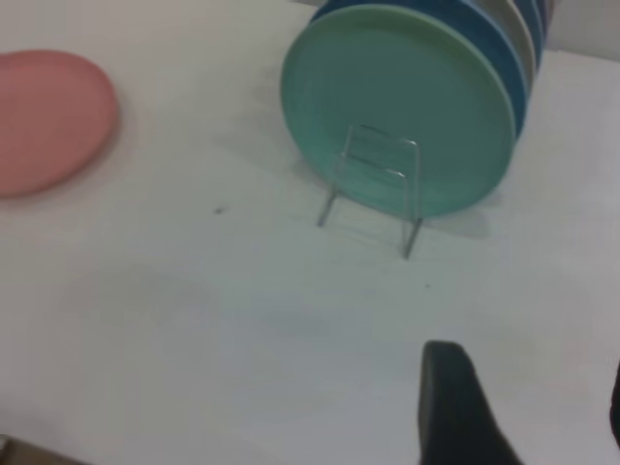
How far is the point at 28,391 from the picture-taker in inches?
18.10

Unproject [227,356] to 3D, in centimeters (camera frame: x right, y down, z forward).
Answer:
(-6.2, 9.5, 47.3)

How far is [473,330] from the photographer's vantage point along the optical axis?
482mm

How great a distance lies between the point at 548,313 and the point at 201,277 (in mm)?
293

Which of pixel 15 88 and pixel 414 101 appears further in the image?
pixel 15 88

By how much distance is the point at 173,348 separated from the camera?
0.477 metres

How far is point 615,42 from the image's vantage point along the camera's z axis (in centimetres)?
65.2

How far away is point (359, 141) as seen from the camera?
52.2 cm

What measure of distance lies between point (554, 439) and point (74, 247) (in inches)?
16.71

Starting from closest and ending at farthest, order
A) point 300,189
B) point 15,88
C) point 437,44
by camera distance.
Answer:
point 437,44
point 300,189
point 15,88

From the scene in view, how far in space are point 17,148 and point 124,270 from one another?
18.7cm

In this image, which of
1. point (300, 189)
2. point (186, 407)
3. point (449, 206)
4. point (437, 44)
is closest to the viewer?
point (437, 44)

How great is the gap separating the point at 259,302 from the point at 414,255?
0.471ft

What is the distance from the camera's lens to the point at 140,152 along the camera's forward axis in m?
0.597

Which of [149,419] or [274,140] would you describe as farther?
[274,140]

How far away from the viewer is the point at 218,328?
0.486 metres

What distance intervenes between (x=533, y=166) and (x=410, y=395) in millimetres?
271

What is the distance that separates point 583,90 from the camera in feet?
2.099

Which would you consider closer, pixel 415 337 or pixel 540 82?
pixel 415 337

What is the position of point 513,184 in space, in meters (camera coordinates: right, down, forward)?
(0.200, -0.051, 0.568)

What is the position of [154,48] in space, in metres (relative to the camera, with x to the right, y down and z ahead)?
(-0.174, -0.218, 0.685)

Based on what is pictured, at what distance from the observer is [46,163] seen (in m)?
0.580

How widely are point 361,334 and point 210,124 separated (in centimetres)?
28.1
